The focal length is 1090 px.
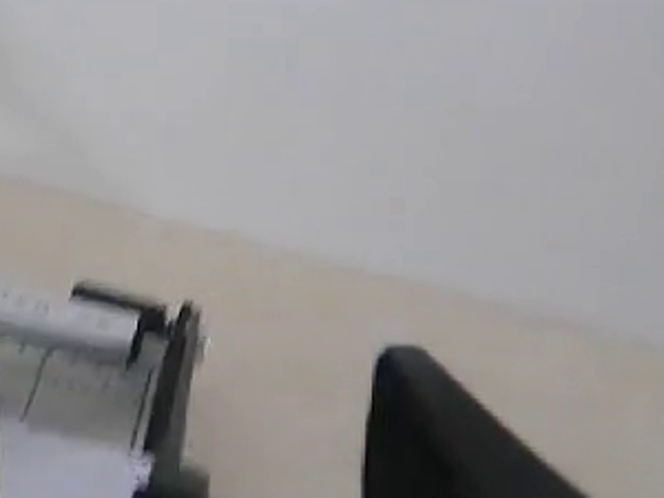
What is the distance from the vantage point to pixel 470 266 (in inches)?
22.99

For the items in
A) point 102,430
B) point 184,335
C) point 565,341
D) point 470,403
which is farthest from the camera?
point 565,341

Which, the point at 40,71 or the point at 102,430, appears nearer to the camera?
the point at 102,430

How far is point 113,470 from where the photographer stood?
37.7cm

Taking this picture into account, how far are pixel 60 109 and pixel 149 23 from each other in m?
0.07

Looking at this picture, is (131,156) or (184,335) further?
(131,156)

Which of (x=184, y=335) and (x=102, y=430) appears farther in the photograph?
(x=184, y=335)

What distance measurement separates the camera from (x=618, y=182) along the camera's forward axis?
0.55 m

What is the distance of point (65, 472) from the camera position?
0.37 m

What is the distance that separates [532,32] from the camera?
512mm

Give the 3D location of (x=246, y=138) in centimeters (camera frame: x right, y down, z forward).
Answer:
(-4.3, -5.6, 55.0)

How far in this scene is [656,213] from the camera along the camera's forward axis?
22.09 inches

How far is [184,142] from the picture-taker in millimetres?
553

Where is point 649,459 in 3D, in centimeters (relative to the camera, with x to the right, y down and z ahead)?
(13.7, 9.1, 52.0)

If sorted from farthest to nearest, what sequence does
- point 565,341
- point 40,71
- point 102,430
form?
1. point 565,341
2. point 40,71
3. point 102,430

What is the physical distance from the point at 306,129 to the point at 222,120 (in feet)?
0.14

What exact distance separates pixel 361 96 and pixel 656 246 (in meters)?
0.17

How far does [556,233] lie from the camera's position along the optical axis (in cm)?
57.0

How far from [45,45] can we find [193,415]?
20.0cm

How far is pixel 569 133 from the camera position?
0.54 meters

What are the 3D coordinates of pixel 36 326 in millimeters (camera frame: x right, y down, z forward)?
(-114, 31, 417)

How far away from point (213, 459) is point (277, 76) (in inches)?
7.44
